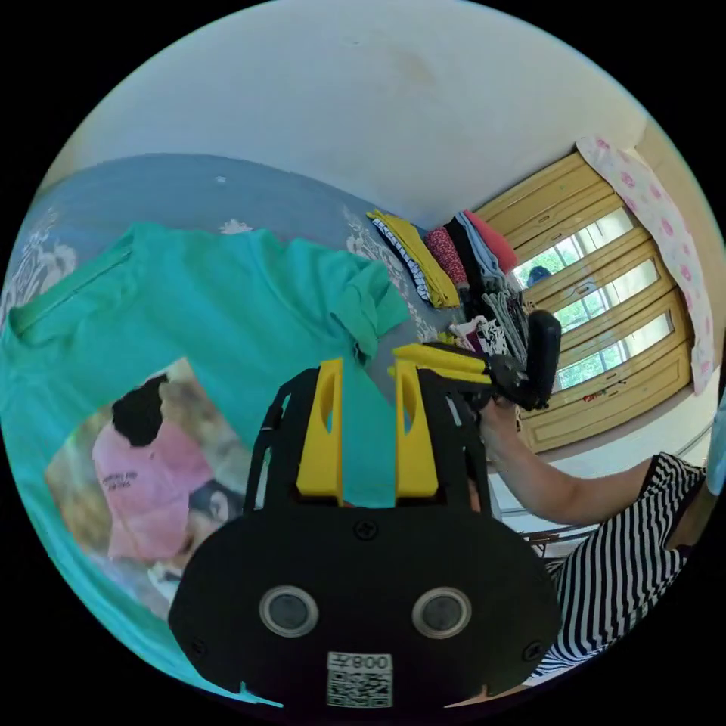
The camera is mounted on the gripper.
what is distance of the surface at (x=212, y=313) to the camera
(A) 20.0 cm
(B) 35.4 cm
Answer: (A)
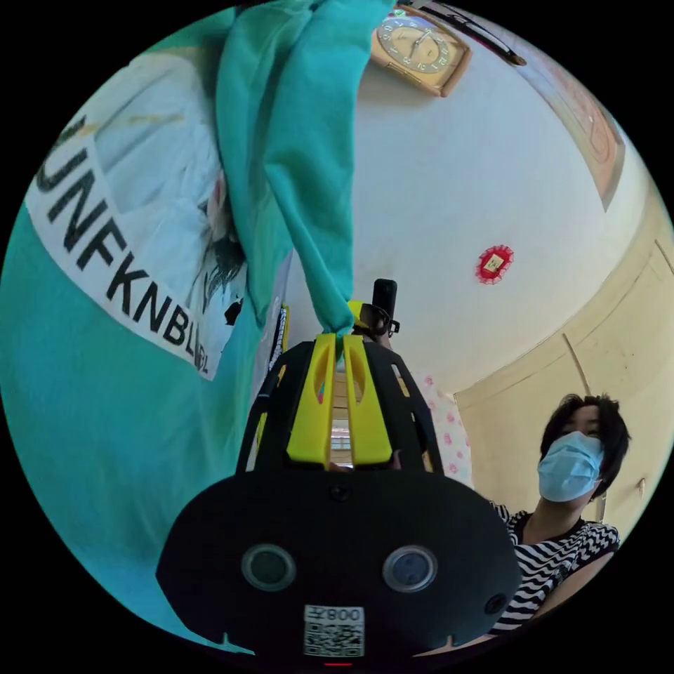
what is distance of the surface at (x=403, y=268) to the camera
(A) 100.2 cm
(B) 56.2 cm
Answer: (A)
